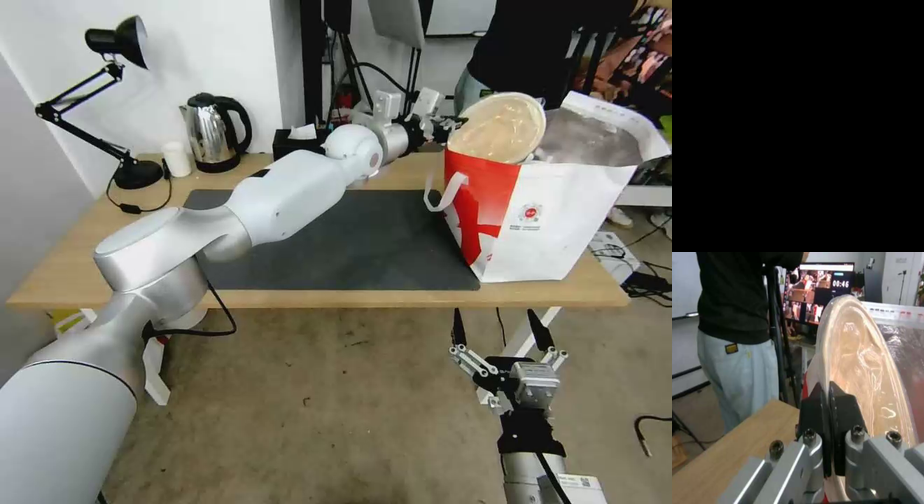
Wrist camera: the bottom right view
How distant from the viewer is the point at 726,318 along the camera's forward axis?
25.98 inches

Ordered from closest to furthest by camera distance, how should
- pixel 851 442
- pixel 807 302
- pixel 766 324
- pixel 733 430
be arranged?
pixel 851 442, pixel 733 430, pixel 766 324, pixel 807 302

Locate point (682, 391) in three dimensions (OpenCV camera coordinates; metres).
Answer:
(-1.547, 0.139, 2.383)

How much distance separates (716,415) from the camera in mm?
2096

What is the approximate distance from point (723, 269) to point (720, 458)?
1.553 feet

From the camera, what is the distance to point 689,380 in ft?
7.938

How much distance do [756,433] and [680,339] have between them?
224.2 centimetres

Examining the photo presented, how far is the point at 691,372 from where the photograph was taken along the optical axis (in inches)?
94.99

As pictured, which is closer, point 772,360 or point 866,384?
point 866,384

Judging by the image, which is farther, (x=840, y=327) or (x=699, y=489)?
(x=699, y=489)

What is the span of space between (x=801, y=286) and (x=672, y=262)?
1568 mm

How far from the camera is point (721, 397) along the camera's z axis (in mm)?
834

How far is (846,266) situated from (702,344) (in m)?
0.895

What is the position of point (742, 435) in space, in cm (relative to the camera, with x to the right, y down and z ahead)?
(-16.4, 12.8, 51.1)

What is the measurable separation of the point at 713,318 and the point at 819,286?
2.536 feet

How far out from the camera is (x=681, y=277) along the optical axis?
2.002 m

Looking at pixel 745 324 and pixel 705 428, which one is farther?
pixel 705 428

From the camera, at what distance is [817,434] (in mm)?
99

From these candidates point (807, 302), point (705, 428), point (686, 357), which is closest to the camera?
point (807, 302)

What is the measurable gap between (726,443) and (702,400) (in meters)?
2.118

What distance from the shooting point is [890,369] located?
8.08 inches

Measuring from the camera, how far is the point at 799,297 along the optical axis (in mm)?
1284

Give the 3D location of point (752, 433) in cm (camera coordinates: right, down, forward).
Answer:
(-13.4, 12.3, 51.6)
